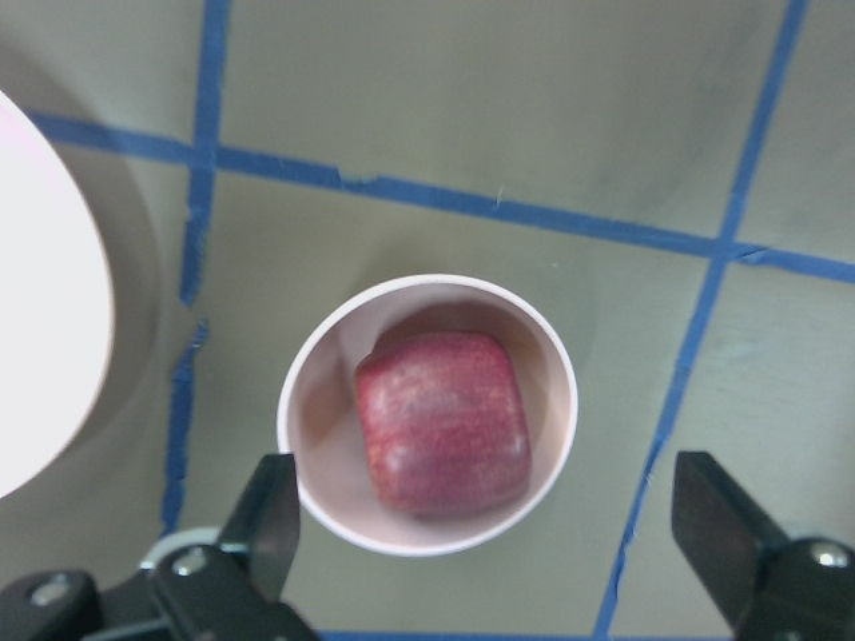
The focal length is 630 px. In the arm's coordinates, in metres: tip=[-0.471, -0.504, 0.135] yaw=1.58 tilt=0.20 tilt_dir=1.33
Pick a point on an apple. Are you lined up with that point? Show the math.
Apple: pixel (437, 393)
Where the gripper would land: (433, 371)
Error right in the image ≈ 0.001 m
Error up in the image ≈ -0.007 m
Image right, in the arm's axes = (cos(yaw), sin(yaw)) = (cos(1.58), sin(1.58)) = (-0.009, 1.000)
Image up, in the arm's axes = (-sin(yaw), cos(yaw)) = (-1.000, -0.009)
Move = error right × image right + error up × image up = 0.001 × (-0.009, 1.000) + (-0.007) × (-1.000, -0.009) = (0.007, 0.001) m
Goal = tip + move = (-0.471, -0.504) + (0.007, 0.001) = (-0.464, -0.503) m
Length of the move = √(0.007² + 0.001²) = 0.007 m
Lined up (within 0.02 m)? 0.007 < 0.02, so yes
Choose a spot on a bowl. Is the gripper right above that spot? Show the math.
Bowl: pixel (318, 428)
Where the gripper would land: (433, 371)
Error right in the image ≈ -0.044 m
Error up in the image ≈ -0.032 m
Image right, in the arm's axes = (cos(yaw), sin(yaw)) = (cos(1.58), sin(1.58)) = (-0.009, 1.000)
Image up, in the arm's axes = (-sin(yaw), cos(yaw)) = (-1.000, -0.009)
Move = error right × image right + error up × image up = -0.044 × (-0.009, 1.000) + (-0.032) × (-1.000, -0.009) = (0.032, -0.044) m
Goal = tip + move = (-0.471, -0.504) + (0.032, -0.044) = (-0.439, -0.548) m
Length of the move = √(0.032² + (-0.044)²) = 0.054 m
Lined up (within 0.02 m)? 0.054 ≥ 0.02, so no
